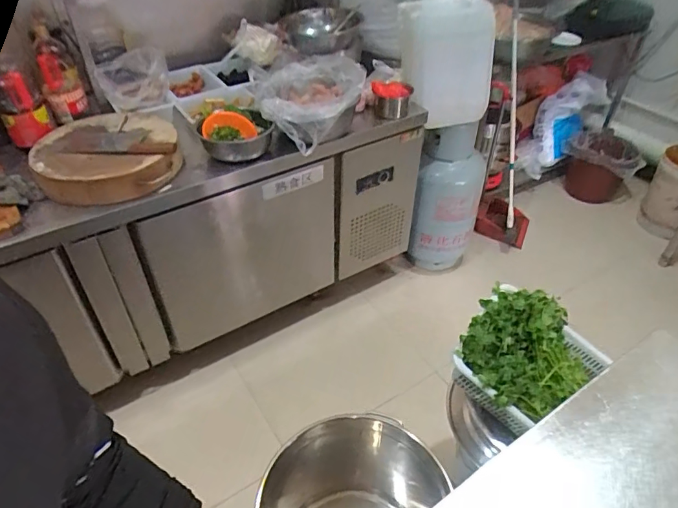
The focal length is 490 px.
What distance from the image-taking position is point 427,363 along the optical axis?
176.7cm

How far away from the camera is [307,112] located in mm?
1285

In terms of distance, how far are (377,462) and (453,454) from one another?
0.229 m

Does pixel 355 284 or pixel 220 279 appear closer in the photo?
pixel 355 284

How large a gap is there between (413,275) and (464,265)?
0.710 ft

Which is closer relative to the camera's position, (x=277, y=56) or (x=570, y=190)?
(x=277, y=56)

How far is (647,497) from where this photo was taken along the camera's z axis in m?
0.658

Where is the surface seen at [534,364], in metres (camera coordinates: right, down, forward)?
(0.429, 0.244, 1.067)

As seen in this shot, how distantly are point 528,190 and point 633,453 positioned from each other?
5.534ft

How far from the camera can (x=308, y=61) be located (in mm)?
1552

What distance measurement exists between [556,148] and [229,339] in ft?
5.070

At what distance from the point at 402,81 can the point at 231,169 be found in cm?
65.6

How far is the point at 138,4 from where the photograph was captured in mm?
1532

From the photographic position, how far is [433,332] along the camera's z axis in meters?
1.864

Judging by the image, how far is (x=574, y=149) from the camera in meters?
2.025

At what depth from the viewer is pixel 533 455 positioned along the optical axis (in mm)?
712

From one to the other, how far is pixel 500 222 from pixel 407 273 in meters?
0.448

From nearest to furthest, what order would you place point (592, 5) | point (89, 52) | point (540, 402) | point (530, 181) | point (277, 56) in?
1. point (540, 402)
2. point (592, 5)
3. point (89, 52)
4. point (277, 56)
5. point (530, 181)

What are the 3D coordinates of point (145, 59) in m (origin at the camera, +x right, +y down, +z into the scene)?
(-0.617, -0.621, 1.549)

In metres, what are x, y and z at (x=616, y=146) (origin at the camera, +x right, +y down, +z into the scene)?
(1.094, -0.425, 1.916)

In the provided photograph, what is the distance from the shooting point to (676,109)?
168.2cm

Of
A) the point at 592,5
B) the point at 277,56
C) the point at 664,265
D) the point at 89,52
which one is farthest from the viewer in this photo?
the point at 664,265

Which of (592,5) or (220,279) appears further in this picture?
(220,279)
